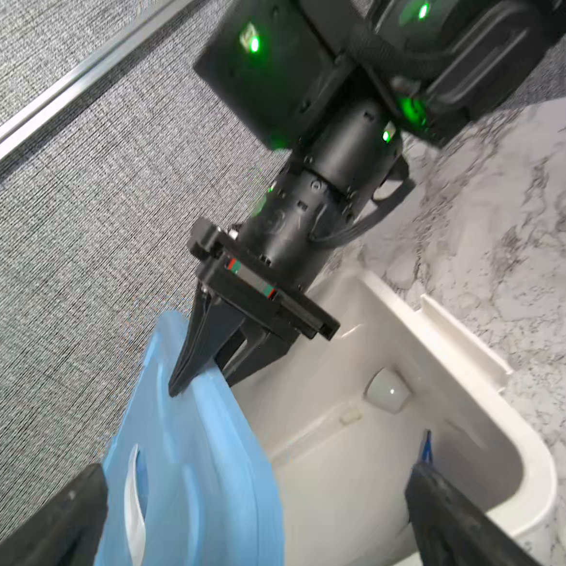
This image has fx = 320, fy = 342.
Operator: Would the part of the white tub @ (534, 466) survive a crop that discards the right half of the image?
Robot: no
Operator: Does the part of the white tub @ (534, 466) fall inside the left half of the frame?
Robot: no
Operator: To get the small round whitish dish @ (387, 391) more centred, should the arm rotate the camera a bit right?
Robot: yes
